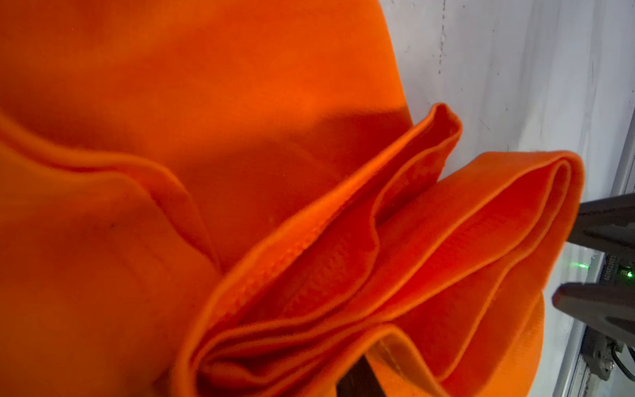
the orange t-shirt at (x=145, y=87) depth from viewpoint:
2.5 inches
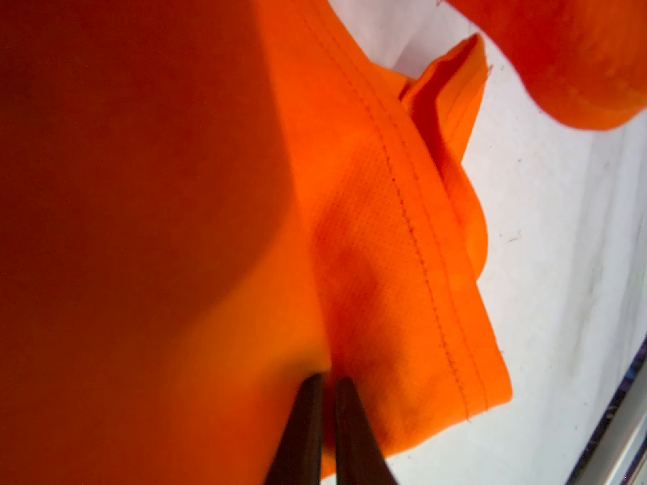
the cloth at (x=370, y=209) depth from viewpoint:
3.4 inches
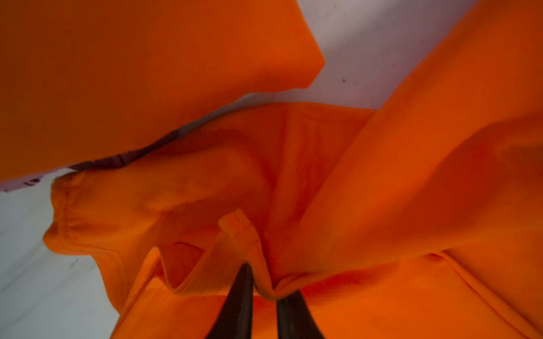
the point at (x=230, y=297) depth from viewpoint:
2.8 inches
